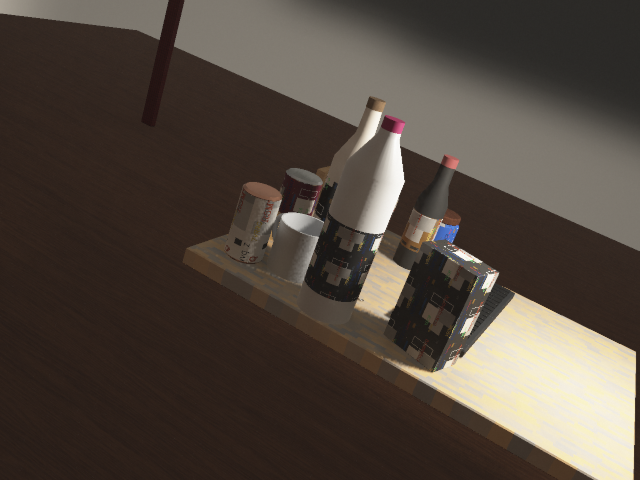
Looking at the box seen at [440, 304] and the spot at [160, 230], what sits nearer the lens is the box seen at [440, 304].
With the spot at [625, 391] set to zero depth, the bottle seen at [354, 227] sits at -7.1 inches.
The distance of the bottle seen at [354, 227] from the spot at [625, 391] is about 22.4 inches.
